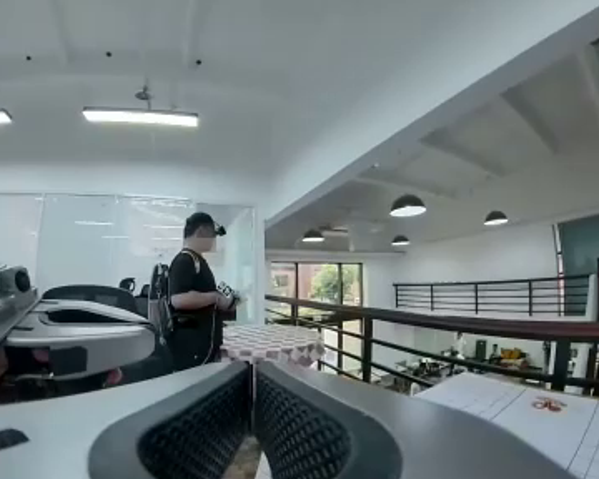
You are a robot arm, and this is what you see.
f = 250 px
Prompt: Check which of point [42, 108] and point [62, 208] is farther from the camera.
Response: point [62, 208]

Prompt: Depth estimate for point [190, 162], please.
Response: around 10.7ft

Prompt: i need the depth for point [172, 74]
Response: around 7.3ft

